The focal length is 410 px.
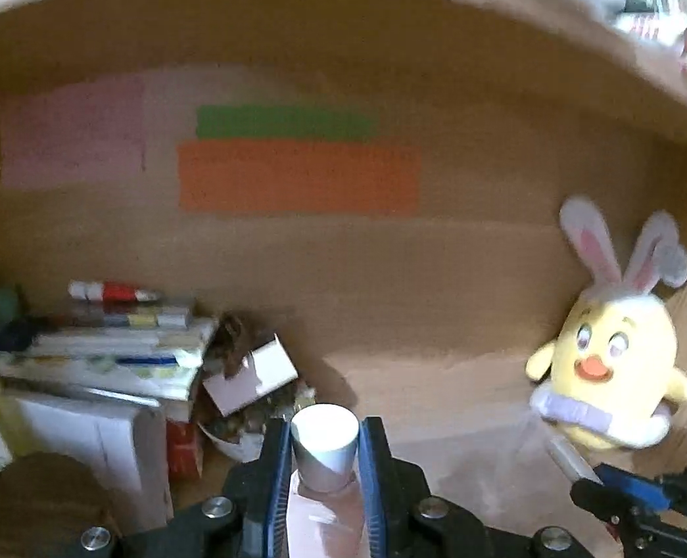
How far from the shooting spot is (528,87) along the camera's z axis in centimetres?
33.7

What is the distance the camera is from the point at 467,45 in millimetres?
312

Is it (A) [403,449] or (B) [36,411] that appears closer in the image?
(B) [36,411]

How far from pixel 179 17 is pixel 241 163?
142 mm

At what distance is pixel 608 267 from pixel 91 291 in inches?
20.75

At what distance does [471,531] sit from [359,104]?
323 millimetres

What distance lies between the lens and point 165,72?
0.901ft

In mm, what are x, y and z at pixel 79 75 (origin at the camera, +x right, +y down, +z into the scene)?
(-214, -179, 254)

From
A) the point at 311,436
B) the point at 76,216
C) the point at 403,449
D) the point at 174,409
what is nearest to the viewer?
the point at 311,436

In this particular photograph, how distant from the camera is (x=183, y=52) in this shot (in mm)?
271

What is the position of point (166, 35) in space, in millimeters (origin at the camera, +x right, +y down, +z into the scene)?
(-138, -202, 262)

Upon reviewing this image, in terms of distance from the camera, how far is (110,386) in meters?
0.225

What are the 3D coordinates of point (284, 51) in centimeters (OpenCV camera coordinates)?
(-4.5, -18.7, 29.0)

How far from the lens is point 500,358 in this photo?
18.11 inches

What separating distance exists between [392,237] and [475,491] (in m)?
0.252

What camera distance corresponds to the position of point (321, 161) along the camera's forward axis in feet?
1.094

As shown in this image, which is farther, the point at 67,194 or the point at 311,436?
the point at 67,194

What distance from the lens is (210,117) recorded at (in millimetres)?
299

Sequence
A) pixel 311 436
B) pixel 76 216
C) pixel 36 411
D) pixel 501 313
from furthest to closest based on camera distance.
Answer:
pixel 501 313
pixel 76 216
pixel 36 411
pixel 311 436

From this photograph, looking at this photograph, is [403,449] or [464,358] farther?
[464,358]

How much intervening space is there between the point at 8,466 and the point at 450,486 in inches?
14.21

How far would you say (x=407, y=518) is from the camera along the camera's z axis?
2.81 inches

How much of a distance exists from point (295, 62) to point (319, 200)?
0.122m
